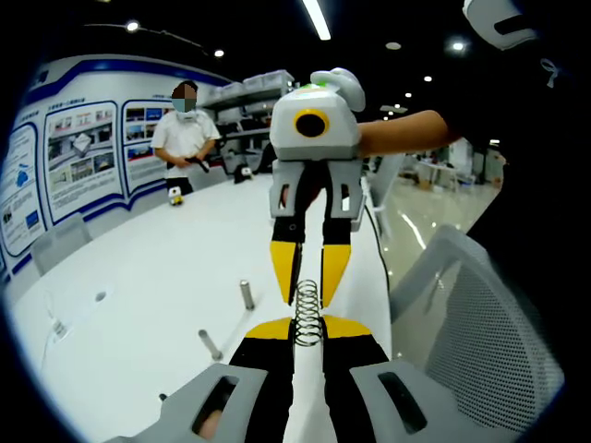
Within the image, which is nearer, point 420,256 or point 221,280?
point 420,256

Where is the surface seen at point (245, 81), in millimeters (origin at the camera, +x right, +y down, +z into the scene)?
(-759, -1956, 2050)

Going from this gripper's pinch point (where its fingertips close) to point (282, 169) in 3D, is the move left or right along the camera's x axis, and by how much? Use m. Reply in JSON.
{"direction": "left", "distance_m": 0.021}

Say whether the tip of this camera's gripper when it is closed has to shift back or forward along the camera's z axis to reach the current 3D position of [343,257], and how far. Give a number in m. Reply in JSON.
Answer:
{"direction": "forward", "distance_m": 0.022}

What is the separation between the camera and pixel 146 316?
25.0 centimetres

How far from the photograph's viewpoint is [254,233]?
1.891 ft

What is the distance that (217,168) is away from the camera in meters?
1.57

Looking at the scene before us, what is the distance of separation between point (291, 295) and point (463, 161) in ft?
20.94

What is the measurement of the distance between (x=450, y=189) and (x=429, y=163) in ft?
2.95

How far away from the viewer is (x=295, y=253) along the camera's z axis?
14.5 cm

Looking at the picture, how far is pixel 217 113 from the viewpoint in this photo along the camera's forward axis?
2692 millimetres

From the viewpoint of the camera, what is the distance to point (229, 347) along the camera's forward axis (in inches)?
8.91

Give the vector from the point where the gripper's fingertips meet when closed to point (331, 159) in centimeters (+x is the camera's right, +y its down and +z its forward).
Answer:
(2.4, -11.9, 5.3)

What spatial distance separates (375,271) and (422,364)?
0.23 m

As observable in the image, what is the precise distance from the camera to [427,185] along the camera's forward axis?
4130mm

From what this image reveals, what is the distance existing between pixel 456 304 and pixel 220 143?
2857 mm

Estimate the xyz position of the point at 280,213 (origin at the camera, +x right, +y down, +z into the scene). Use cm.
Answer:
(-1.7, -1.0, 15.9)

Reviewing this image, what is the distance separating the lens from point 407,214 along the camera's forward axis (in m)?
2.80

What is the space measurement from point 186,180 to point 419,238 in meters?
2.52

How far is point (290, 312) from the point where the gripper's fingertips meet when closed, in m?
0.20

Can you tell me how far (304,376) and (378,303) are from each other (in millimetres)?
179

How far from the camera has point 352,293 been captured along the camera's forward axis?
0.33 m

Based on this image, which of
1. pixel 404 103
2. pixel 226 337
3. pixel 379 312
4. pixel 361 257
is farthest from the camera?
pixel 404 103

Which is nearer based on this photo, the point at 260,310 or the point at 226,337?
the point at 226,337

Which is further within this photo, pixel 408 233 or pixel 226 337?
pixel 408 233

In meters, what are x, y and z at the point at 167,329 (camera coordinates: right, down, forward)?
(-0.223, 0.173, 0.237)

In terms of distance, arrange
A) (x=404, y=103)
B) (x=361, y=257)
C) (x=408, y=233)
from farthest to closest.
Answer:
1. (x=404, y=103)
2. (x=408, y=233)
3. (x=361, y=257)
